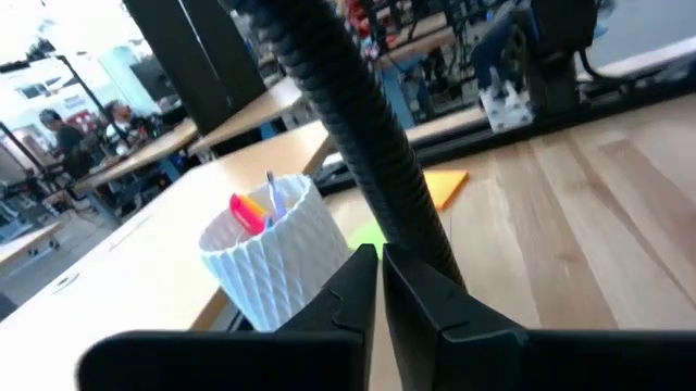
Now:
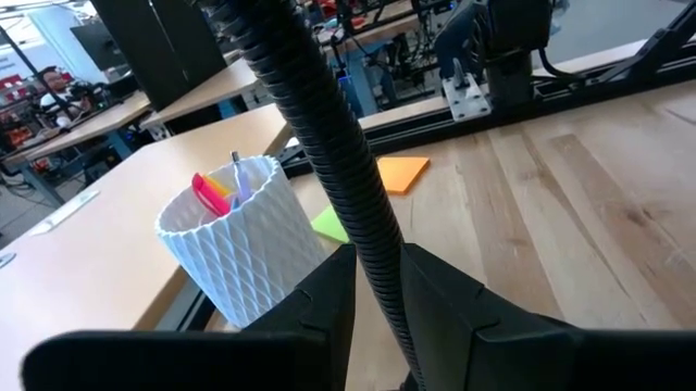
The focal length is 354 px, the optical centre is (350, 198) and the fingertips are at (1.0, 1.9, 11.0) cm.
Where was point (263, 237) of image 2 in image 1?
[297, 255]
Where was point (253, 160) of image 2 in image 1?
[287, 179]
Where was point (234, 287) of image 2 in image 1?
[270, 307]
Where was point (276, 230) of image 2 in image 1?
[310, 249]
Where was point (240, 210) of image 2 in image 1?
[274, 228]
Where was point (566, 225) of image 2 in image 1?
[623, 239]
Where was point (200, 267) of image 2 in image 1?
[237, 287]
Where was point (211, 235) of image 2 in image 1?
[246, 254]
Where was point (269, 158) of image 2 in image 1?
[302, 176]
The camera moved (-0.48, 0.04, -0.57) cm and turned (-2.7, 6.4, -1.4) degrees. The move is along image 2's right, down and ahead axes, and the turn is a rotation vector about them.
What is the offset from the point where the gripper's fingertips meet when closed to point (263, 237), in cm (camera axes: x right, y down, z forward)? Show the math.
In image 1: (297, 255)
Lens distortion: small
With the camera's turn undone = (297, 255) rotated by (2.7, -6.4, 1.4) degrees = (255, 237)
Disparity in x = 255 - 263 = -8 px, too small to triangulate
Estimated depth: about 28.0 cm
Right of the camera = (x - centre x) * depth / focal length = (263 - 350) * 28.0 / 354 = -6.9 cm
Down from the camera = (y - centre y) * depth / focal length = (237 - 198) * 28.0 / 354 = 3.1 cm
From the fingertips = (right, down, depth) - fingertips = (-6.9, 3.1, 28.0) - (1.0, 1.9, 11.0) = (-7.9, 1.2, 17.0) cm
Is that point where the fingertips would close? no
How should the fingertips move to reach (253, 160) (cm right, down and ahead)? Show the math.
In image 1: (287, 179)
Lens distortion: small
With the camera's turn undone = (287, 179) rotated by (2.7, -6.4, 1.4) degrees = (246, 159)
Disparity in x = 246 - 253 = -7 px, too small to triangulate
Estimated depth: about 33.0 cm
Right of the camera = (x - centre x) * depth / focal length = (253 - 350) * 33.0 / 354 = -9.0 cm
Down from the camera = (y - centre y) * depth / focal length = (160 - 198) * 33.0 / 354 = -3.5 cm
From the fingertips = (right, down, depth) - fingertips = (-9.0, -3.5, 33.0) - (1.0, 1.9, 11.0) = (-10.0, -5.4, 22.0) cm
Is that point where the fingertips would close? no
